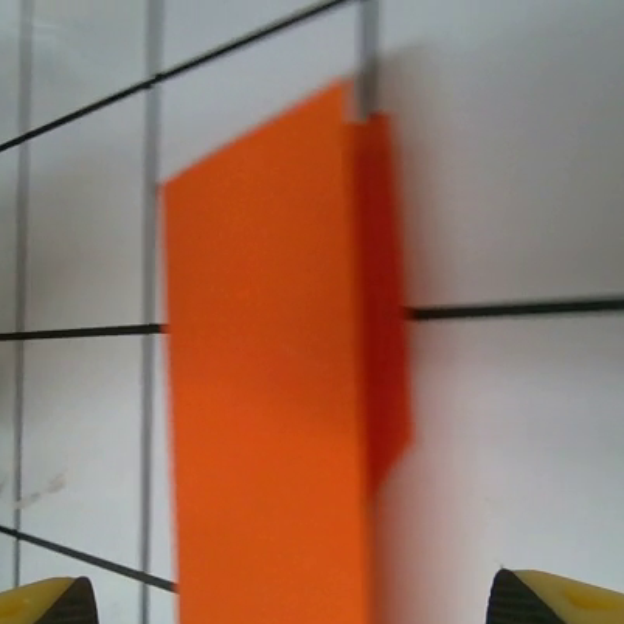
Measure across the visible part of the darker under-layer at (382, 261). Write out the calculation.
Actual size ≈ 10.5 cm
Edge pixels: (376, 113), (391, 467)
Size in pixels = √((391 − 376)² + (467 − 113)²) = 354 px
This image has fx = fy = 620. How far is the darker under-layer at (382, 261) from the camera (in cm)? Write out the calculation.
Depth = focal length × actual size / size in pixels = 620 × 10.5 / 354 = 18.4 cm
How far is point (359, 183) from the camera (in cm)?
18.6
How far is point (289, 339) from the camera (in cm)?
17.9
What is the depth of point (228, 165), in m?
0.20
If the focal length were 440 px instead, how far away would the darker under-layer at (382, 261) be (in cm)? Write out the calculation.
Depth = focal length × actual size / size in pixels = 440 × 10.5 / 354 = 13.1 cm
